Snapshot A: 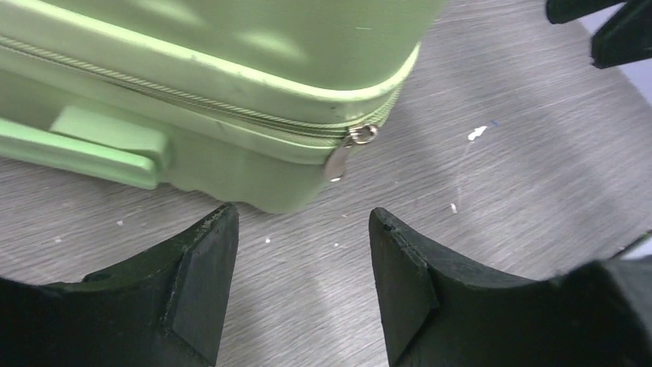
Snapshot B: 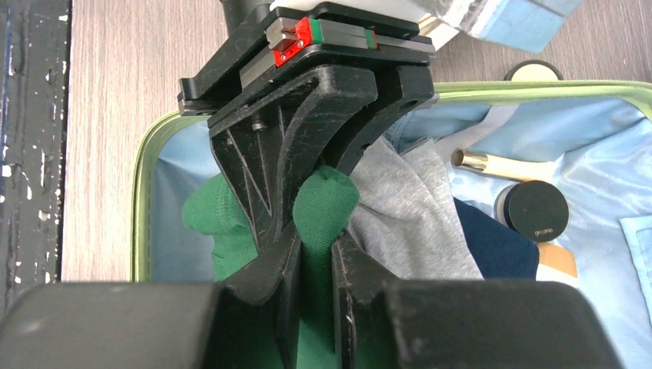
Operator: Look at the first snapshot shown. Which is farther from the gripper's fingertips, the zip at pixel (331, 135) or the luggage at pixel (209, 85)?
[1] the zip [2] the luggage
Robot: [2] the luggage
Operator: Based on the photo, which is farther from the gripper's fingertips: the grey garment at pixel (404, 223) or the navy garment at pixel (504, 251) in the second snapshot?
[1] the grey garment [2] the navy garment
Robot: [2] the navy garment
